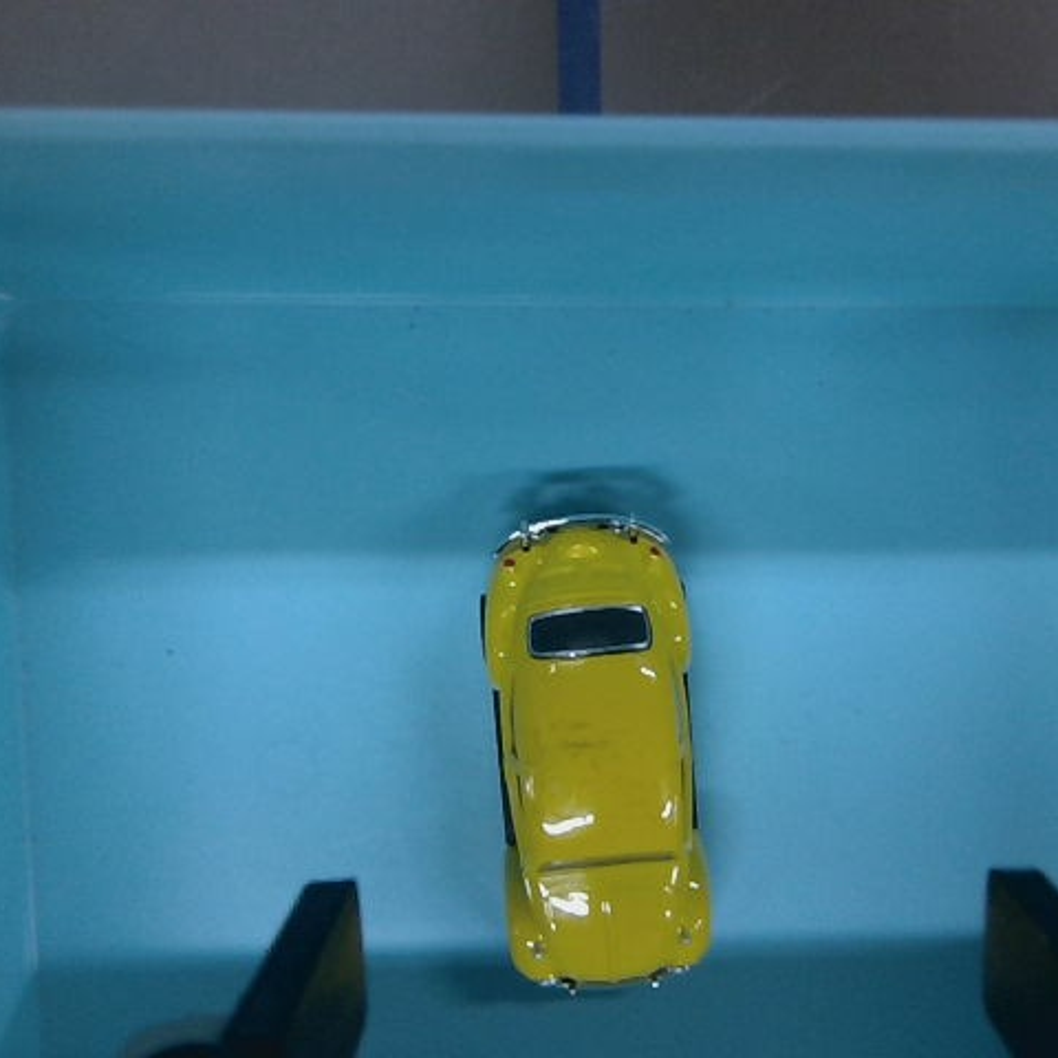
How wide is the car at column 589, row 814 from the gripper's point of view? [centimetres]
If something is missing from the image, reply "unknown".
=> 4.0
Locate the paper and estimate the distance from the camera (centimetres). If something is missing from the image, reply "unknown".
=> unknown
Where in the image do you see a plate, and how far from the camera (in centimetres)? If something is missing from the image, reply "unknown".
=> unknown
